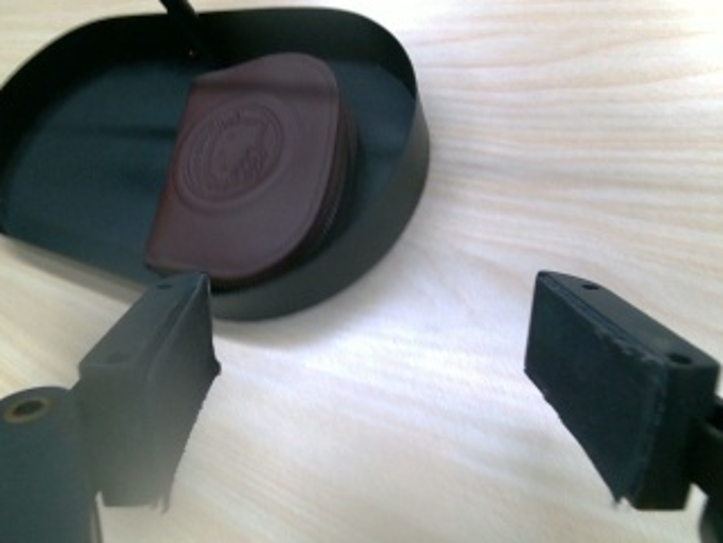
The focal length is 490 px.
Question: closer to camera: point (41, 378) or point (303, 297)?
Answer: Point (303, 297).

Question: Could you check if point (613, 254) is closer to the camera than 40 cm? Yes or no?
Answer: Yes.

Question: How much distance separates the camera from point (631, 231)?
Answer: 17.4 cm.

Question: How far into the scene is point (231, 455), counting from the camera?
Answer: 18.2 cm.

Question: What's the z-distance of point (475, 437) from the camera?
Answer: 16.1 cm.

